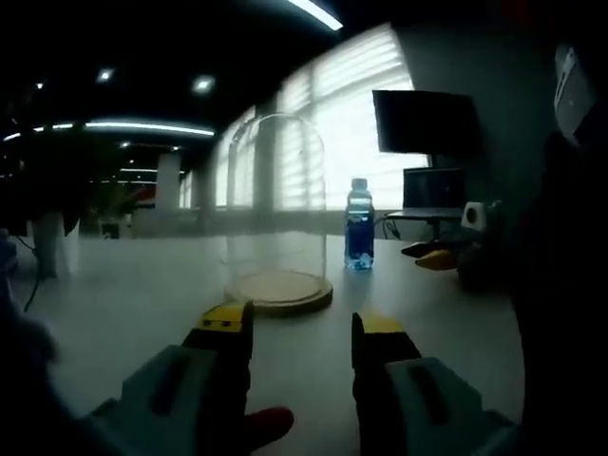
Question: Say the depth of pixel (219, 153). Answer in cm.
Answer: Roughly 385.3 cm.

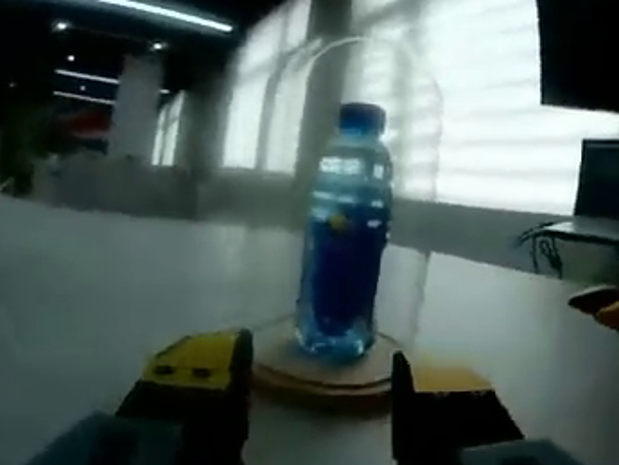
Question: Say the depth of pixel (564, 415). Answer in cm.
Answer: Roughly 22.2 cm.

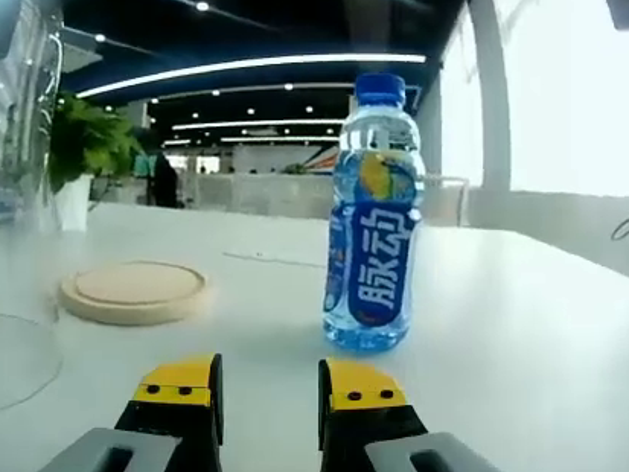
Question: Say the depth of pixel (376, 29). Answer in cm.
Answer: Roughly 316.2 cm.

